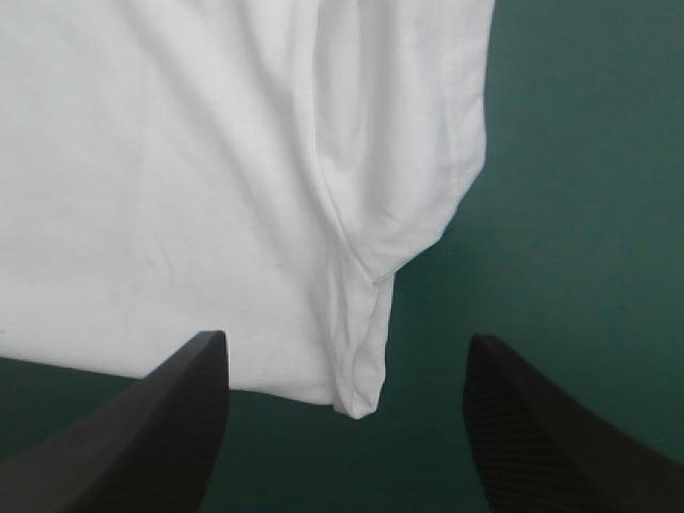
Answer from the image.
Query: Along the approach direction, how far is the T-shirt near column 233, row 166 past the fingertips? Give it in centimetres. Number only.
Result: 14.0
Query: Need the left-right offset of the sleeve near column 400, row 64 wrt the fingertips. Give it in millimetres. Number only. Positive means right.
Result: 24
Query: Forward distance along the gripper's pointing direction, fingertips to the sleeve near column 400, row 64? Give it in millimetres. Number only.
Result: 139
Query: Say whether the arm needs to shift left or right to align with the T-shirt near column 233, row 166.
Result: left
